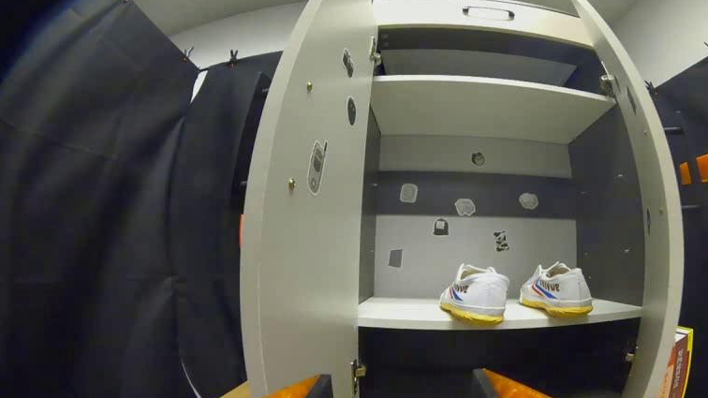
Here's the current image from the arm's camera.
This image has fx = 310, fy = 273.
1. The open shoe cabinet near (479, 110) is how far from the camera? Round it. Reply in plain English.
The z-distance from the camera to the open shoe cabinet near (479, 110) is 0.58 metres.
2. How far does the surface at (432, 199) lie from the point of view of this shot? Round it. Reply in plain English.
Seen from the camera, the surface at (432, 199) lies at a depth of 0.70 metres.
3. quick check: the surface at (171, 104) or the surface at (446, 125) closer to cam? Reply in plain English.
Of the surface at (446, 125) and the surface at (171, 104), the one nearer the lens is the surface at (446, 125).
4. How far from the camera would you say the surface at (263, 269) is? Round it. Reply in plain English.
The range from the camera to the surface at (263, 269) is 0.18 metres.
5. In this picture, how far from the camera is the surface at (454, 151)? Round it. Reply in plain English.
Measured from the camera, the surface at (454, 151) is 0.72 metres away.
